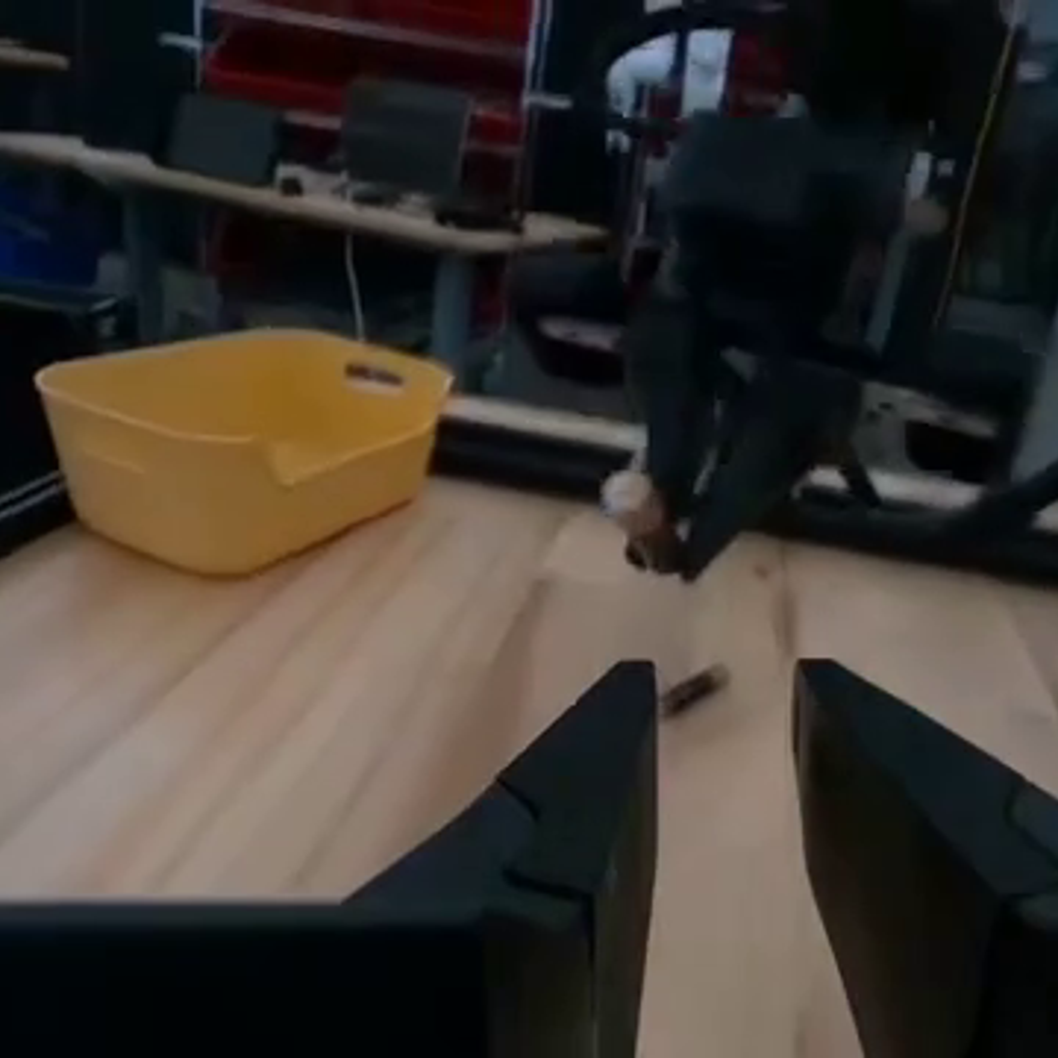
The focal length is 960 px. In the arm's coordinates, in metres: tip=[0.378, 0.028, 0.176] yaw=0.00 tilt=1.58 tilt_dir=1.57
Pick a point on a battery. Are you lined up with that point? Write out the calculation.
Battery: at (692, 686)
Going straight down, the gripper lands: below the image
Error right in the image ≈ 0.044 m
Error up in the image ≈ 0.299 m
Image right, in the arm's axes = (cos(yaw), sin(yaw)) = (cos(0.00), sin(0.00)) = (1.000, 0.000)
Image up, in the arm's axes = (-sin(yaw), cos(yaw)) = (0.000, 1.000)
Move = error right × image right + error up × image up = 0.044 × (1.000, 0.000) + 0.299 × (0.000, 1.000) = (0.044, 0.299) m
New position = tip + move = (0.378, 0.028) + (0.044, 0.299) = (0.422, 0.327) m
Length of the move = √(0.044² + 0.299²) = 0.302 m
Lined up (within 0.02 m)? 0.302 ≥ 0.02, so no
